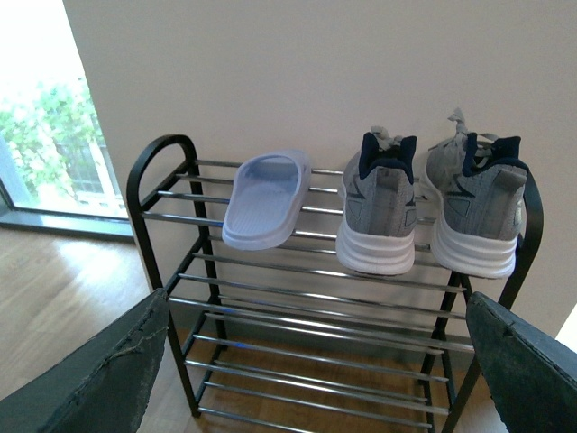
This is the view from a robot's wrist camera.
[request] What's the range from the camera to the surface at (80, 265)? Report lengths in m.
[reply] Approximately 1.244 metres.
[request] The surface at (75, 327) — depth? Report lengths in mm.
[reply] The surface at (75, 327) sits about 1007 millimetres away.
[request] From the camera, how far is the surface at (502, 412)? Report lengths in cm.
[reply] 8.5 centimetres, roughly.
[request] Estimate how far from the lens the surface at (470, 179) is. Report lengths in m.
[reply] Maybe 0.365 metres.
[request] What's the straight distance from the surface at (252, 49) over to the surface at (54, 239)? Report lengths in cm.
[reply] Estimated: 122.6 centimetres.
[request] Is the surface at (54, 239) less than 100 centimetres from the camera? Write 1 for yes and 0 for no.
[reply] 0
